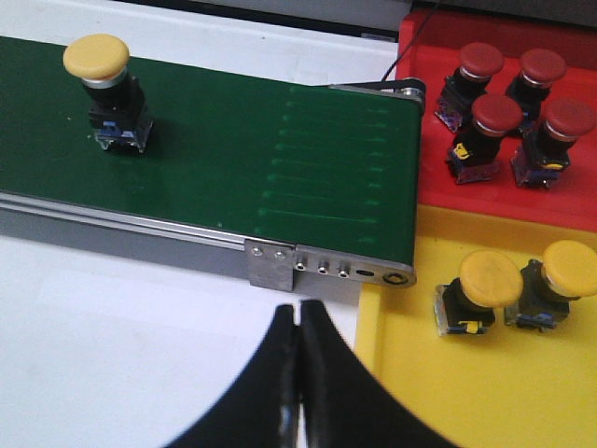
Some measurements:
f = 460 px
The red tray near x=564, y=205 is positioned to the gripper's right.
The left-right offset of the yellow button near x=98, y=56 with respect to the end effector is 0.124 m left.
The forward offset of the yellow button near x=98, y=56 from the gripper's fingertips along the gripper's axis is 0.196 m.
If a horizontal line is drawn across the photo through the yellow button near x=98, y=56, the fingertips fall below it.
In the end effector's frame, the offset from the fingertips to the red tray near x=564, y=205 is 0.228 m right, 0.064 m down and 0.283 m forward.
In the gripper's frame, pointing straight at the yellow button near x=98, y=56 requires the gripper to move up.
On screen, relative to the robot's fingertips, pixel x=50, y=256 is higher.
